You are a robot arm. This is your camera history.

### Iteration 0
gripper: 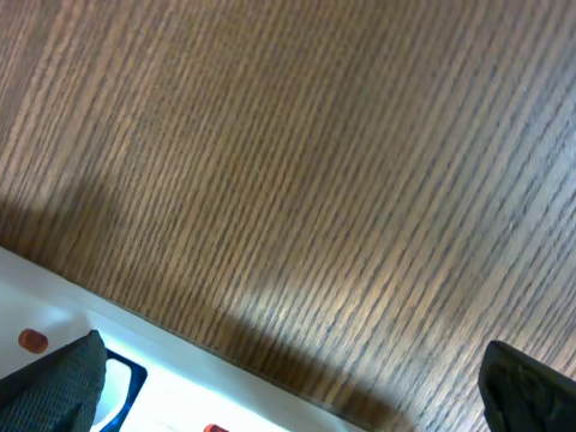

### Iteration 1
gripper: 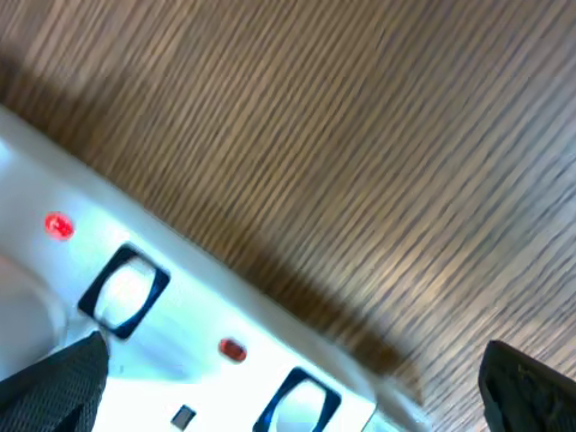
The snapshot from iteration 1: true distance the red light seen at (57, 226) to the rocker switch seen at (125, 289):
1 inch.
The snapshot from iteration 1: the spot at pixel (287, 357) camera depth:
4 inches.
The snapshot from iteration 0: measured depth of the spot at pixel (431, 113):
4 inches.
